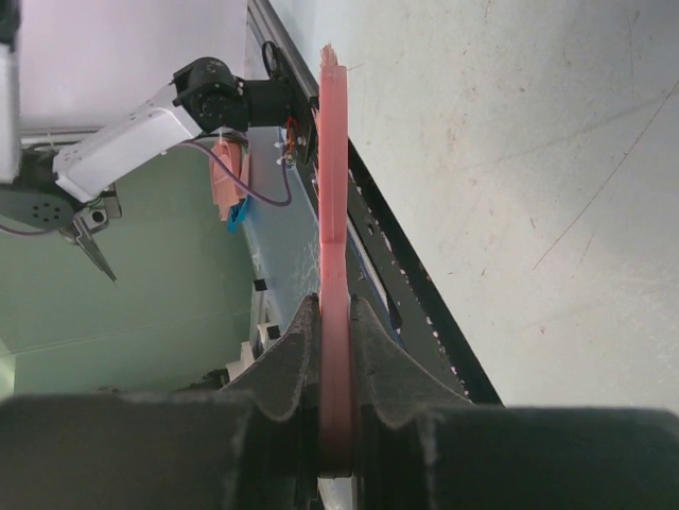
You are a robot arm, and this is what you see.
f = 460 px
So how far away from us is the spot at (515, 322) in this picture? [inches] about 11.5 in
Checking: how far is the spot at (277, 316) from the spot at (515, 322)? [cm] about 69.0 cm
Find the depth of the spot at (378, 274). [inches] about 18.6 in
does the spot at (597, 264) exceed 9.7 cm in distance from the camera yes
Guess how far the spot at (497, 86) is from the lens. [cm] about 27.6 cm
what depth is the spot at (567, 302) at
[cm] about 25.0 cm
